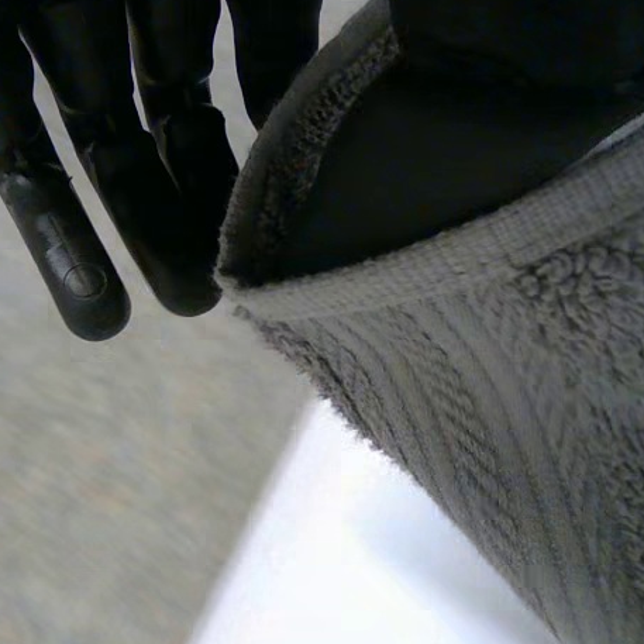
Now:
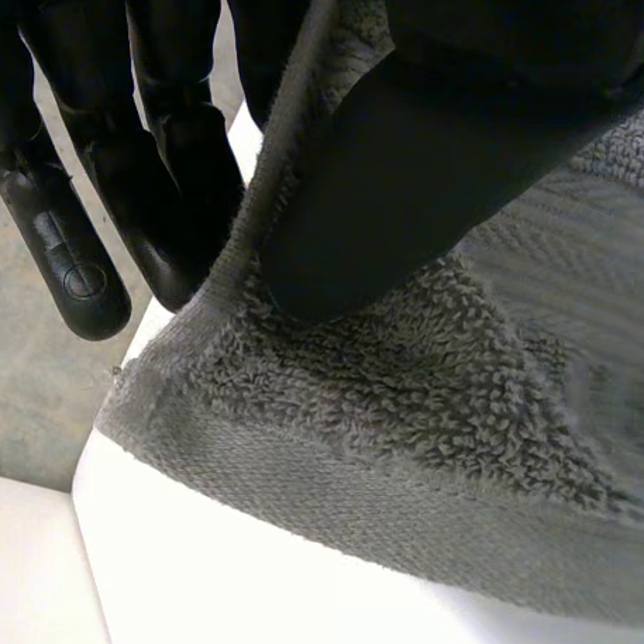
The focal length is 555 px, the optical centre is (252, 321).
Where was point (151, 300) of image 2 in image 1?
[248, 533]
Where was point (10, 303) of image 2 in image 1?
[79, 536]
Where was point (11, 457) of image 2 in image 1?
out of view
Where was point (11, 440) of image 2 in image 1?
out of view
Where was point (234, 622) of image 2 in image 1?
out of view
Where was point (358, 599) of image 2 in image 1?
out of view
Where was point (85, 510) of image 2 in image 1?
out of view
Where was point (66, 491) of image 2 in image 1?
out of view
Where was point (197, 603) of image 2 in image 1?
out of view
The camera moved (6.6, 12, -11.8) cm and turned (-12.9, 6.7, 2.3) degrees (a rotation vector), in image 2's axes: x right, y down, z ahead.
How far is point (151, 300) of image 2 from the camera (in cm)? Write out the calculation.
Same point in image 1: (248, 533)
Lens distortion: small
Corrected for the turn = (248, 533) rotated by (12.9, -6.7, -2.3) degrees = (190, 401)
Parallax in y = 401 − 300 = 101 px
Pixels from centre = 401 − 321 = 80 px
Depth = (focal length × move down − pixels from centre × move ahead) / parallax = (555 × 12 − 80 × (-11.8)) / 101 = (6660 − (-944)) / 101 = 7604 / 101 = 75.3 cm
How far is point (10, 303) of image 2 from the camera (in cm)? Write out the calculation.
Same point in image 1: (79, 536)
Lens distortion: small
Corrected for the turn = (79, 536) rotated by (12.9, -6.7, -2.3) degrees = (24, 415)
Parallax in y = 415 − 303 = 112 px
Pixels from centre = 415 − 321 = 94 px
Depth = (focal length × move down − pixels from centre × move ahead) / parallax = (555 × 12 − 94 × (-11.8)) / 112 = (6660 − (-1109.2)) / 112 = 7769.2 / 112 = 69.4 cm
